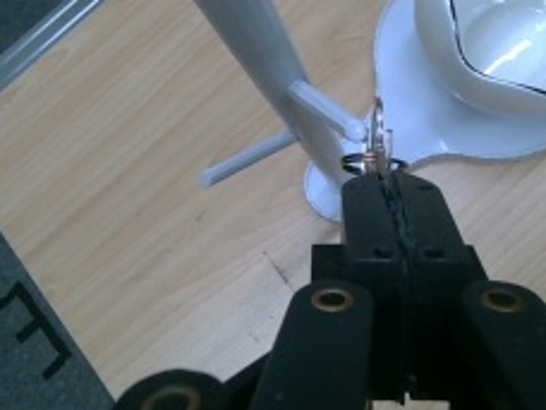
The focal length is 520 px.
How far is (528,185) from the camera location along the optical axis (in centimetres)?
34.5

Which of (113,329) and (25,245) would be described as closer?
(113,329)

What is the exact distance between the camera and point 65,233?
42.3cm

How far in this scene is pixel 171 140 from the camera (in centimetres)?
41.8

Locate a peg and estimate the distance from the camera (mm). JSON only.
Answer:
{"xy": [326, 111], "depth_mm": 170}

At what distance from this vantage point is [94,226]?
41.8 centimetres

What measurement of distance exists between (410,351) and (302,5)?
38.1cm

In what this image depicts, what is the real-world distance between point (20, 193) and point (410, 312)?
16.68 inches

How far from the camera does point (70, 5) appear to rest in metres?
1.20

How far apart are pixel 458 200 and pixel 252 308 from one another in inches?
6.48

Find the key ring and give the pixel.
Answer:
(374,149)

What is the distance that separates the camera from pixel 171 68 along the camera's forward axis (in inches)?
16.98

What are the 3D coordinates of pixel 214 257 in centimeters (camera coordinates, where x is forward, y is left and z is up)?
(39.0, 4.2, -3.8)

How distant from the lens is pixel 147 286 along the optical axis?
1.306 ft

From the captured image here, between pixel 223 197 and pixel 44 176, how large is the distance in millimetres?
152

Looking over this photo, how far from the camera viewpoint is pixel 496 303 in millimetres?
71

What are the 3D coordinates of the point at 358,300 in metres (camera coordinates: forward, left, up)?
(0.072, -0.012, -0.013)

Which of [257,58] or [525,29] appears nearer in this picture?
[257,58]

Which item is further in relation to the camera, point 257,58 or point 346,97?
point 346,97
